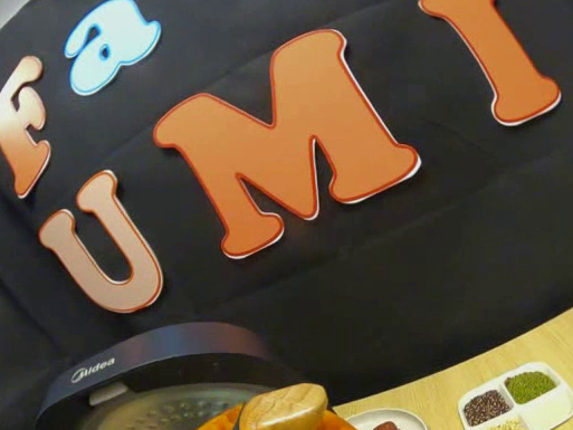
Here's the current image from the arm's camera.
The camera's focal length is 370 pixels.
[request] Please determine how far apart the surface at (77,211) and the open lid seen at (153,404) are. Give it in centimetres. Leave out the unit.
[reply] 64.2
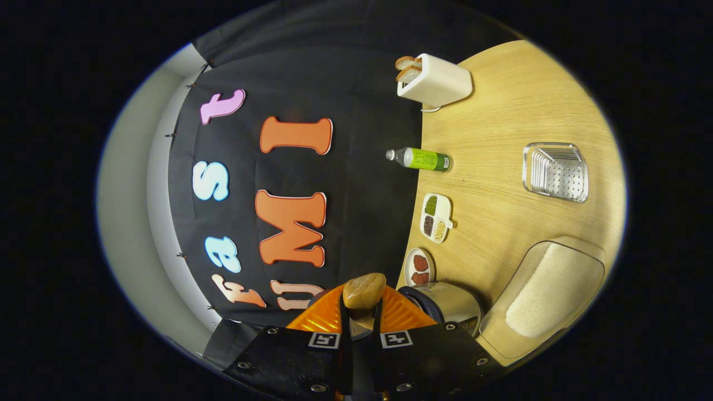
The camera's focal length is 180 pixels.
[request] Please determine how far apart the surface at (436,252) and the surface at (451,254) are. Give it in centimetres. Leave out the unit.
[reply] 9.3
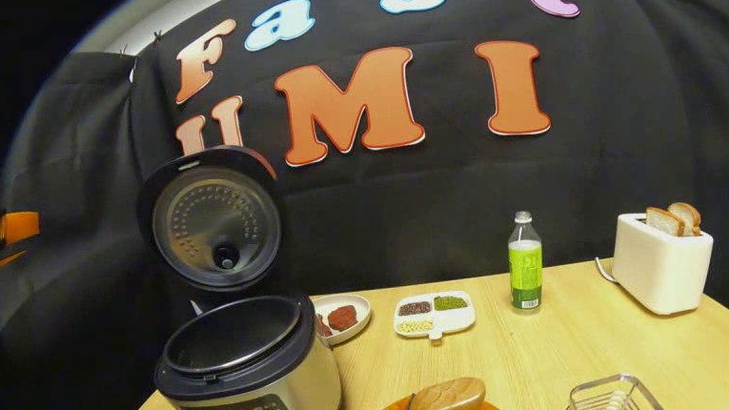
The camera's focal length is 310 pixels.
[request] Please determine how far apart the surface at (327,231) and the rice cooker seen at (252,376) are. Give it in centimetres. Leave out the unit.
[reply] 60.4
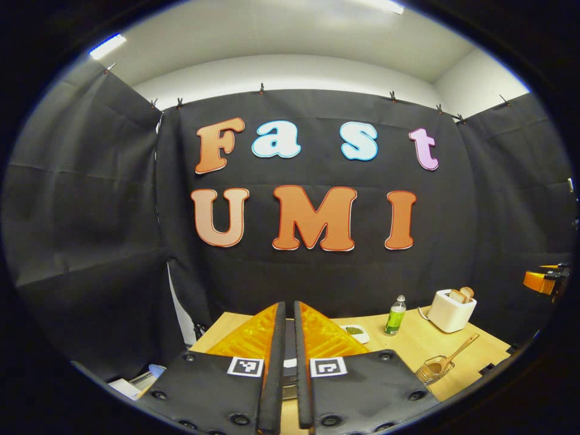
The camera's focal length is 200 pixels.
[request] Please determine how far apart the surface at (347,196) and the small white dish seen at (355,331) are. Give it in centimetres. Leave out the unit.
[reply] 68.5
